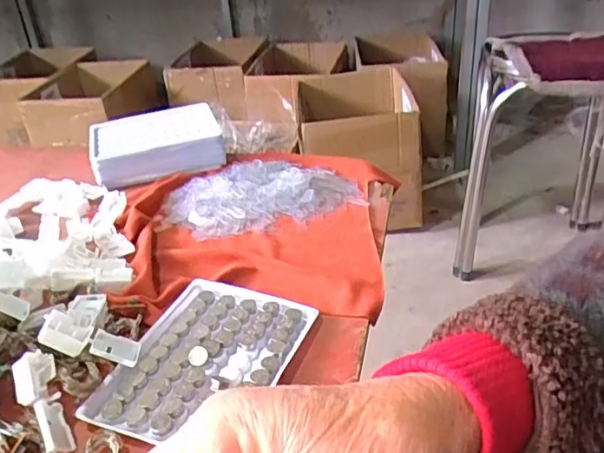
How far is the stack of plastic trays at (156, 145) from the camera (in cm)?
60.6
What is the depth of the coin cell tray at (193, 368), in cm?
34.0
